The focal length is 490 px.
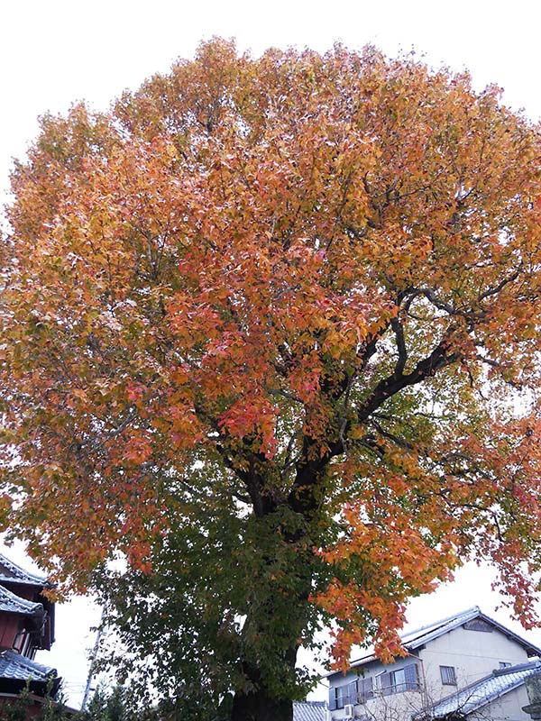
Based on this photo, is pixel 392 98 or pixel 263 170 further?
pixel 392 98

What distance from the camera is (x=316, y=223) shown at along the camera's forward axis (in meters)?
7.41

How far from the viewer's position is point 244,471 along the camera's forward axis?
902cm

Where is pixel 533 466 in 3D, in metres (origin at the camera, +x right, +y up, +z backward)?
(4.30, -1.73, -8.01)

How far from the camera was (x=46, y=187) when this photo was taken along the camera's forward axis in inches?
372

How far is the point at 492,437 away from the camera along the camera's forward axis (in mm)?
9711

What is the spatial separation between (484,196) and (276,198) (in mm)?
3745

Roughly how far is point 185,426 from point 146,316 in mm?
1966

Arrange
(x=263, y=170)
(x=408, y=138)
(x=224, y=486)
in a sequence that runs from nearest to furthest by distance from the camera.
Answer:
(x=263, y=170) < (x=408, y=138) < (x=224, y=486)

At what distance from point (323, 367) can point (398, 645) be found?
404 cm

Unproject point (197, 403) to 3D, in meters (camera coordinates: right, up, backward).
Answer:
(-1.15, -0.67, -7.64)

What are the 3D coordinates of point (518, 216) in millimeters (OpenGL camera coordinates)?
(4052, 2346, -7977)

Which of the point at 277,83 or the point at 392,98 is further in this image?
the point at 277,83

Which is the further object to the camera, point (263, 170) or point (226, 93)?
point (226, 93)

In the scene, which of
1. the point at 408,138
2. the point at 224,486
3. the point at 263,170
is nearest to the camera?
the point at 263,170

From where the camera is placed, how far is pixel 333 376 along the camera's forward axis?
8789 millimetres

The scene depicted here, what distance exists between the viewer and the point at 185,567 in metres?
9.05

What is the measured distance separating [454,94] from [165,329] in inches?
241

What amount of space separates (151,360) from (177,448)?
3.74ft

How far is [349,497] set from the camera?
930 cm

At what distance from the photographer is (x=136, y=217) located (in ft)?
22.9

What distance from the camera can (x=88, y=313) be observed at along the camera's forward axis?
18.3ft

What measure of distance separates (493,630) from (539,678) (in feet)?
60.1
